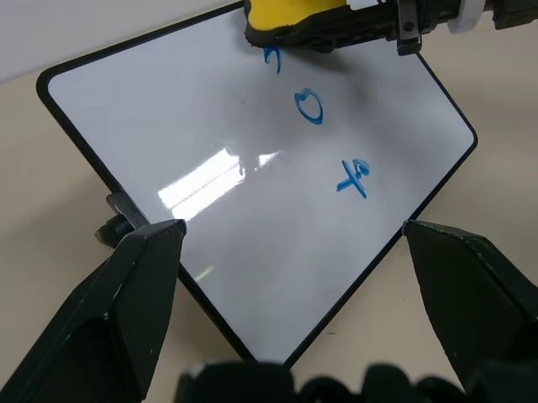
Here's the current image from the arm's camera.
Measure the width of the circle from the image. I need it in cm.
2.6
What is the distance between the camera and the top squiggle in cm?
21.4
